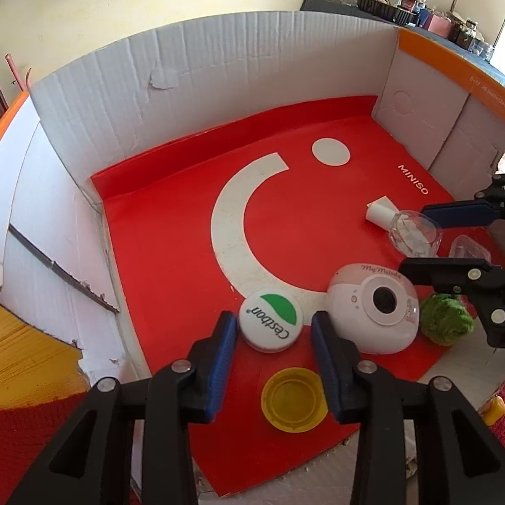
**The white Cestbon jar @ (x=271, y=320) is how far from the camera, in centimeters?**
12 cm

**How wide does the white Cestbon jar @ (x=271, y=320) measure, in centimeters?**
3 cm

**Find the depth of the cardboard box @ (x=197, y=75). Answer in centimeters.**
13 cm

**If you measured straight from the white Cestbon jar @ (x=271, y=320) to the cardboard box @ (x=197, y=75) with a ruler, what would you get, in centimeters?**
15 cm

